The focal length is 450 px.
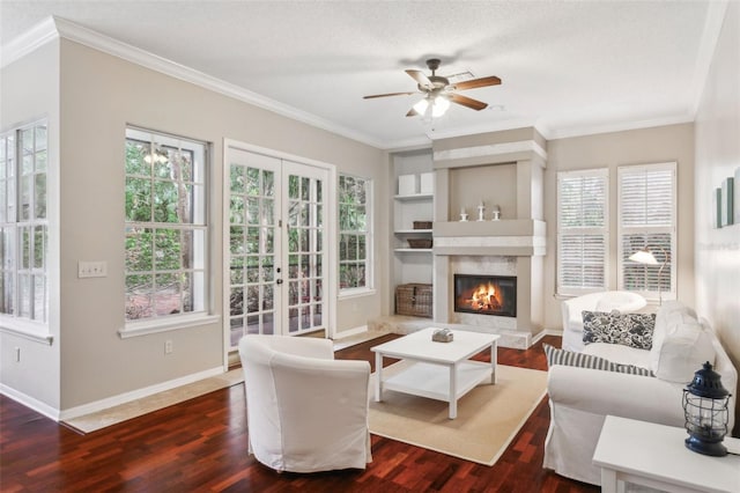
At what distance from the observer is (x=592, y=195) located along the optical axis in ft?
20.1

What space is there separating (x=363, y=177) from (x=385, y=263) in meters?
1.37

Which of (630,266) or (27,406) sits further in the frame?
(630,266)

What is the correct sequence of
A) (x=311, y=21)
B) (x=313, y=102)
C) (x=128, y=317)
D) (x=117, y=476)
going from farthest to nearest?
1. (x=313, y=102)
2. (x=128, y=317)
3. (x=311, y=21)
4. (x=117, y=476)

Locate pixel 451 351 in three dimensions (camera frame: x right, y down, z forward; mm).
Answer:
(664, 853, 3707)

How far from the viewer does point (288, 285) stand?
540 cm

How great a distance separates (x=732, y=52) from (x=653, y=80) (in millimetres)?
2006

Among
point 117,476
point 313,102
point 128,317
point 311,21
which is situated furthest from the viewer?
point 313,102

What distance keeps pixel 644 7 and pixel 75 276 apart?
175 inches

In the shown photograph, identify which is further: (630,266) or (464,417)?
(630,266)

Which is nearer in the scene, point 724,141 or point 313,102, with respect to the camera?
point 724,141

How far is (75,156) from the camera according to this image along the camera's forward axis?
135 inches

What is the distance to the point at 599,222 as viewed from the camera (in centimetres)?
608

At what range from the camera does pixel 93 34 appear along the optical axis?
344cm

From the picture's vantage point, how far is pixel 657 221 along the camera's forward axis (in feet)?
18.7

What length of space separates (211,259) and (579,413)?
3441mm

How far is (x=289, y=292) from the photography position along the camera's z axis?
545 cm

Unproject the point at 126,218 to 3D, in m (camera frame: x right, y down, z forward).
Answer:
(-2.04, -0.24, 3.81)

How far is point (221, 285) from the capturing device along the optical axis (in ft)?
14.8

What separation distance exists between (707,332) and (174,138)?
4.29m

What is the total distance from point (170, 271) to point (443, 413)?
8.79ft

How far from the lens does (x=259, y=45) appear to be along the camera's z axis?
3.64 metres

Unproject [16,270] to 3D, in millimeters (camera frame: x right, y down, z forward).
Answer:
(-3035, 204, 3908)
